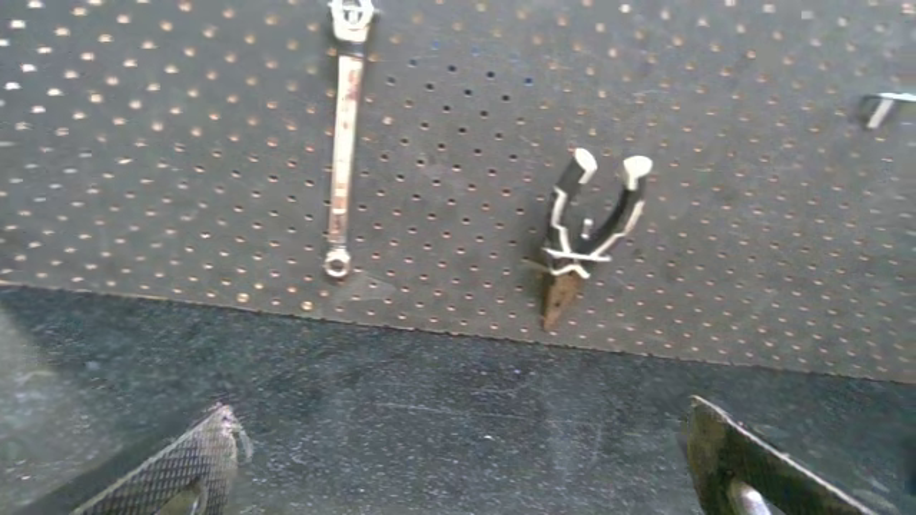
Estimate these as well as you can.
For alignment with the silver wrench at x=354, y=23, what lateral step should the arm take in m? No need to be exact. Leave out the unit. Positive means right.
=> -0.08
What planar move lines the claw up with the black pegboard at x=166, y=95, no forward motion in m? No need to be exact. Leave out the unit. Positive means right and down.
=> (-0.21, -0.03)
tcp to the silver wrench at x=354, y=23 along the approach axis, how far
[m] No need to be exact. Leave out the unit.
=> 0.26
How far is the black pegboard at x=166, y=95 beyond where the jaws currently end, along the gripper axis in m? No need to be exact. Leave out the unit.
=> 0.26
